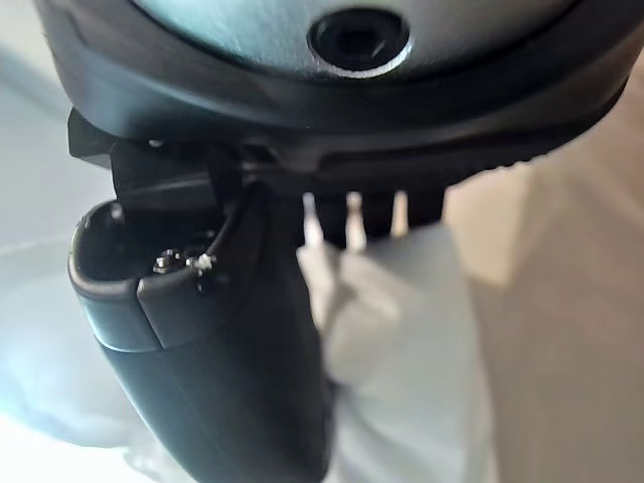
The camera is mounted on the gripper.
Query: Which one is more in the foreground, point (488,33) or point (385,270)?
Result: Point (488,33).
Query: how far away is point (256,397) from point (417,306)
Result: 7.5 centimetres.
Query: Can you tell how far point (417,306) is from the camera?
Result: 11.8 centimetres.
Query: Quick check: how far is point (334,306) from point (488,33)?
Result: 9.2 centimetres.
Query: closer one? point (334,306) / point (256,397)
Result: Point (256,397).
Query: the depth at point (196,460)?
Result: 6.4 centimetres.
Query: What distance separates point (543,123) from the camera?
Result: 5.3 centimetres.
